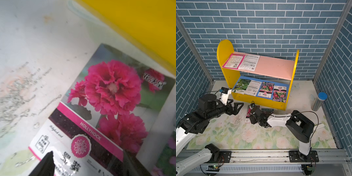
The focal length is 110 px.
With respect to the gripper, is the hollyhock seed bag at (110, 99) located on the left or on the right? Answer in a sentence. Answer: It's right for the hollyhock seed bag at (110, 99).
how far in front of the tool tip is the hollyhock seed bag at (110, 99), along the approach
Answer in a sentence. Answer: It's 64 millimeters.
